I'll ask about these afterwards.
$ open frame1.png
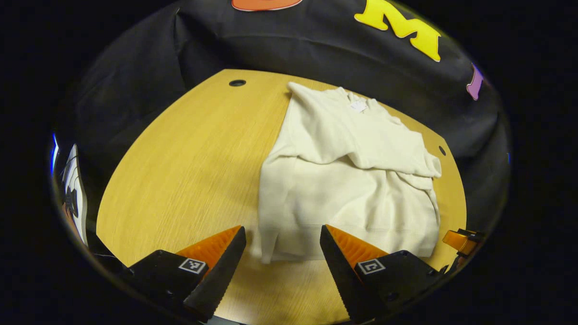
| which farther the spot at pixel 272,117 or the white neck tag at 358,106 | white neck tag at 358,106 |
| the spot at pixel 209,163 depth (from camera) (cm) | 23.6 |
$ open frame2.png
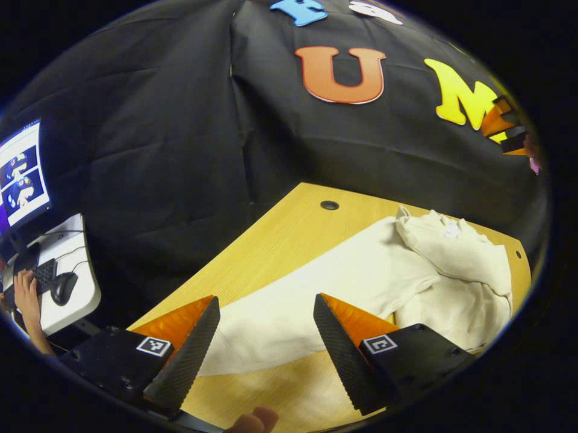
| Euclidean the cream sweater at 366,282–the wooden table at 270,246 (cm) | 19.1 |
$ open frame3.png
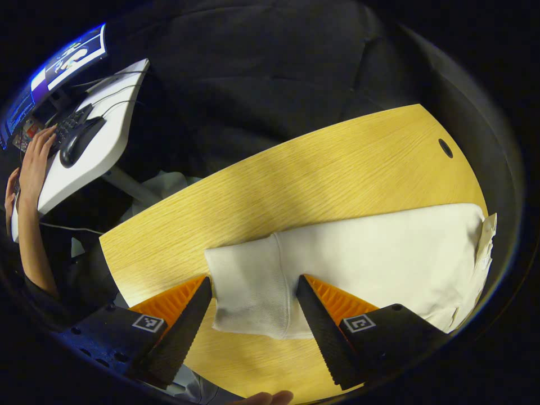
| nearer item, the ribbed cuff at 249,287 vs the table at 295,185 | ribbed cuff |
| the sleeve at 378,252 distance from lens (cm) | 15.3 |
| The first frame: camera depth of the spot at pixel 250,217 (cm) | 19.6 |
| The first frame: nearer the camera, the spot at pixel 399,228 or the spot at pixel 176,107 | spot at pixel 399,228 |
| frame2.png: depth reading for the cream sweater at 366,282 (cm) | 27.9 |
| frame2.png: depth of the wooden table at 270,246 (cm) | 36.1 |
